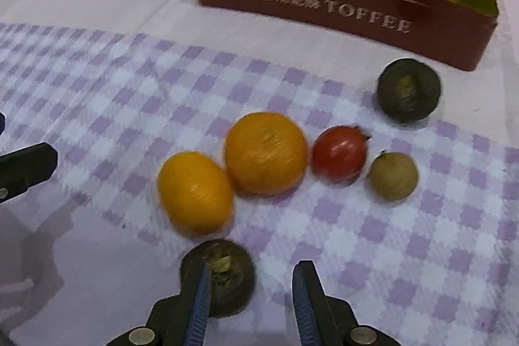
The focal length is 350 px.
Quick one: is the oval orange fruit at (266,149) under 3 centimeters wide? (Y/N)
N.
how far away is the brownish-green fruit at (393,174) from the camera in this shot
[cm] Roughly is fine. Reply in plain English.
I'd estimate 16 centimeters.
Check whether the width of the tomato is under 1.7 centimeters. (Y/N)
N.
What depth does the camera see the oval orange fruit at (266,149) at (cm)? Roughly is fine. Reply in plain English.
Around 16 centimeters.
The dark fruit at (409,88) is how far from the camera (cm)? Roughly is fine. Reply in plain English.
The camera is 18 centimeters from the dark fruit at (409,88).
